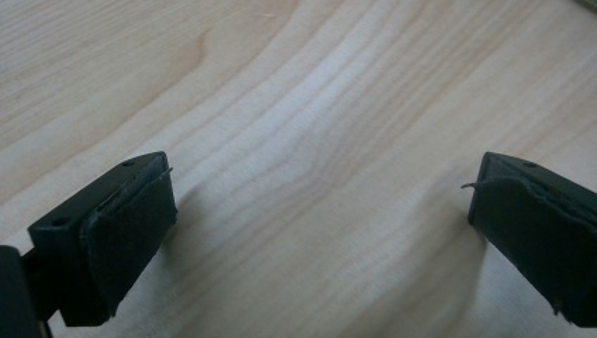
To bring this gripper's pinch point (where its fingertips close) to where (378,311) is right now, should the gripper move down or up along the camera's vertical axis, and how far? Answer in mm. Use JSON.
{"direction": "down", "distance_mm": 34}

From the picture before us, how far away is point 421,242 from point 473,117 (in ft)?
0.172

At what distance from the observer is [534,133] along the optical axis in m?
0.109

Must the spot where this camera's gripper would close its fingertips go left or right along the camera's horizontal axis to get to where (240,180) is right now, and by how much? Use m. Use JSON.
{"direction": "left", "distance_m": 0.030}

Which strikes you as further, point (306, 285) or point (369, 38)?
point (369, 38)

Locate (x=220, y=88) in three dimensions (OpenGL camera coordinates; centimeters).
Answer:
(-2.9, 3.0, -11.5)

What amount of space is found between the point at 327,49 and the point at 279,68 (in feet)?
0.070

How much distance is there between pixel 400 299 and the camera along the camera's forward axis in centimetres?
8.8

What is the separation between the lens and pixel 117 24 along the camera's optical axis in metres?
0.127

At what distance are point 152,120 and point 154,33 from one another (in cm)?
4.3

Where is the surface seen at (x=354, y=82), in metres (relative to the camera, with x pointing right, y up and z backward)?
(0.022, 0.033, -0.117)

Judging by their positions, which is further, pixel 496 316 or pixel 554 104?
pixel 554 104

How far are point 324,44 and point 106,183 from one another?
95 millimetres

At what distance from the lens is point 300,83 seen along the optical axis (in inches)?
4.58

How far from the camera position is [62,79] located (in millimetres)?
116

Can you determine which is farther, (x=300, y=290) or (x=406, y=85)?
(x=406, y=85)

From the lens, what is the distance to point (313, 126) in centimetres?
10.9

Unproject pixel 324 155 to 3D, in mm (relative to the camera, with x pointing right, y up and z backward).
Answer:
(9, 4, -105)

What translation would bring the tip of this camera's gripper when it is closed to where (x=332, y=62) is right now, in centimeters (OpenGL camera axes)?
(0.4, 4.9, -0.8)

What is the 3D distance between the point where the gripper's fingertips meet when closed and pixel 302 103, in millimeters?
32

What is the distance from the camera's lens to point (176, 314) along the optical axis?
0.281ft

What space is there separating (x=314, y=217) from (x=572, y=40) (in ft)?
0.433

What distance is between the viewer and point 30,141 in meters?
0.106

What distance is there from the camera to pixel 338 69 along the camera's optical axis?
0.119m

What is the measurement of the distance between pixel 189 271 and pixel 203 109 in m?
0.057
